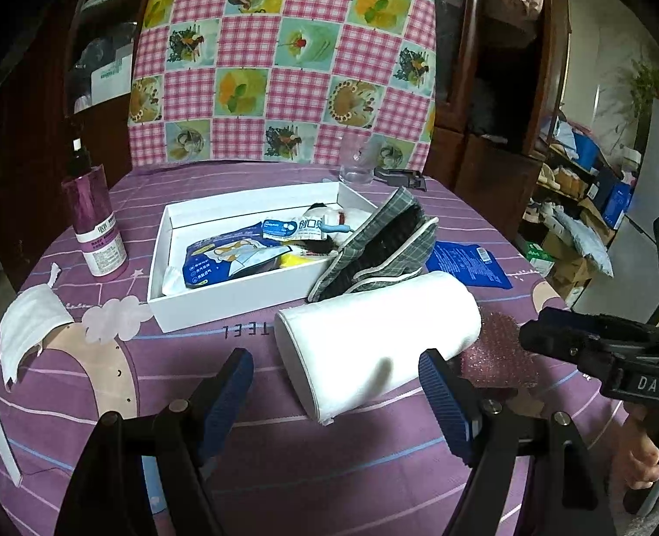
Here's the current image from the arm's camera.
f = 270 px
<question>Which is closest to the camera between the point at [359, 503] and the point at [306, 178]?</question>
<answer>The point at [359, 503]</answer>
<question>From this vantage point, how far off is the point at [379, 67]? Roughly is fine. Write numbers in words.</question>
<answer>Forty-four centimetres</answer>
<question>Straight-line distance, the point at [379, 67] to the point at [333, 147]? Roughly is fine. Write numbers in words.</question>
<answer>Twenty-three centimetres</answer>
<question>whether the point at [266, 440] is farther from the viewer than the point at [333, 147]
Write 1 for yes and 0 for no.</question>
<answer>0</answer>
